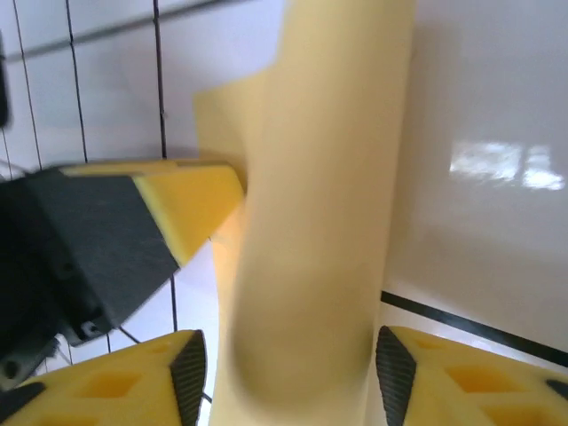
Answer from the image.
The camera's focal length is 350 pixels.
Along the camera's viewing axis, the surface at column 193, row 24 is 15.0 cm out.
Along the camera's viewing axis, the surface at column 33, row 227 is 11.8 cm out.
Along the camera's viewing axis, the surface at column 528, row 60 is 8.1 cm out.
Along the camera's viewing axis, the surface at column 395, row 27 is 8.6 cm out.
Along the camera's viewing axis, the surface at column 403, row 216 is 10.7 cm out.
